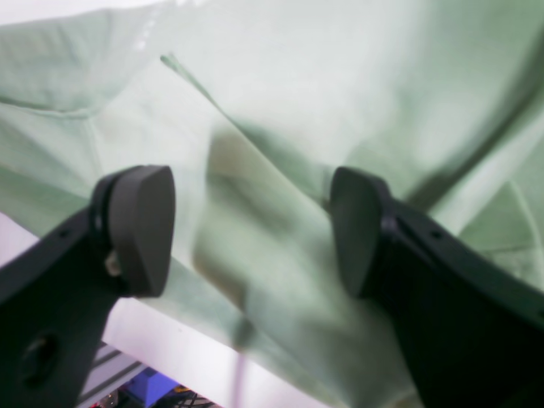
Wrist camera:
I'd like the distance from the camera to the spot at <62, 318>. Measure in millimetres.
The depth is 64 mm.
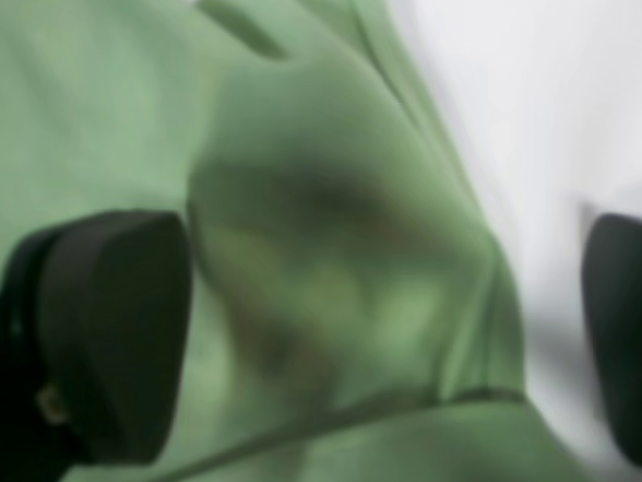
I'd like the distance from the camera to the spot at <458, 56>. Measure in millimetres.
The depth is 133 mm.
